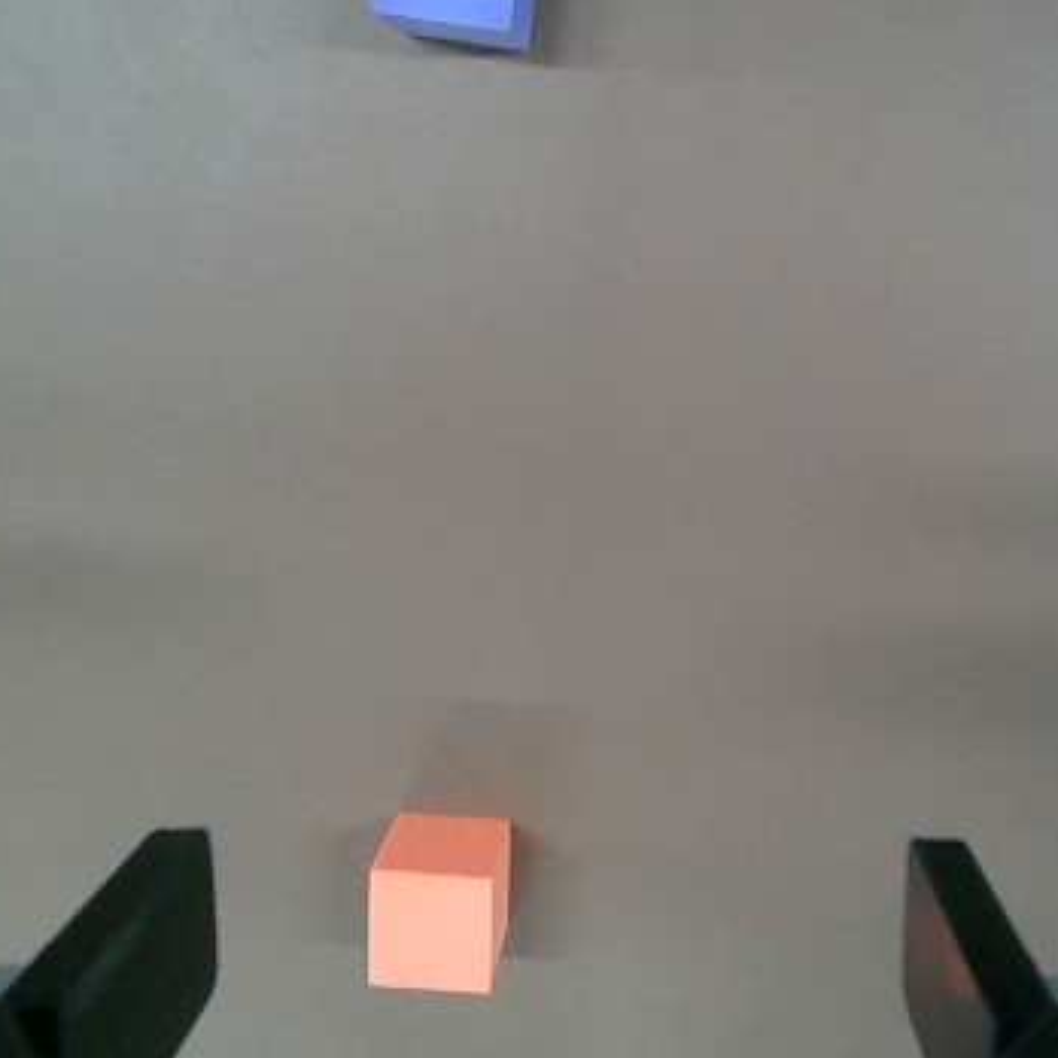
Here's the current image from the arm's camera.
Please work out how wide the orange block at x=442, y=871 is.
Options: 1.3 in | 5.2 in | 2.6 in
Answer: 2.6 in
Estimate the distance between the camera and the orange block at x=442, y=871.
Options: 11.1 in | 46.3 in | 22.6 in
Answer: 22.6 in
